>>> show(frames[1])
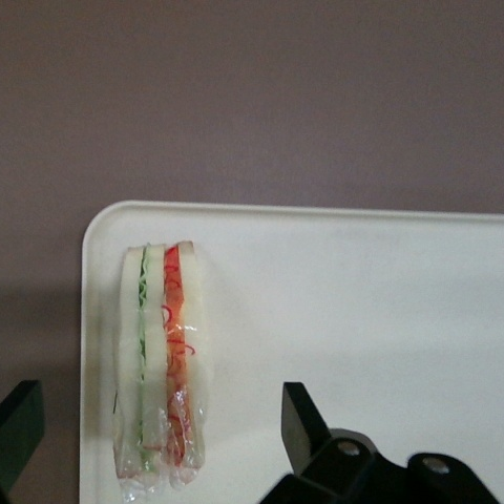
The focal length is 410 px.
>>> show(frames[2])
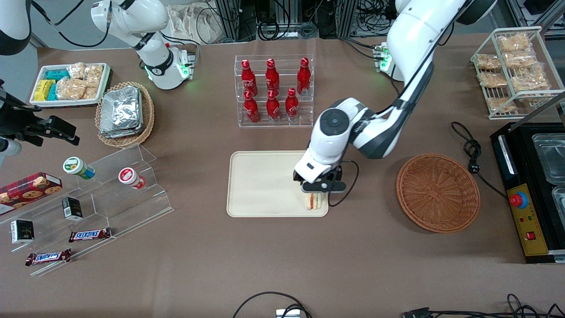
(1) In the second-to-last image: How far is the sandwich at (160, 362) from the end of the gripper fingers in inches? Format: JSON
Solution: {"value_in": 2.8}
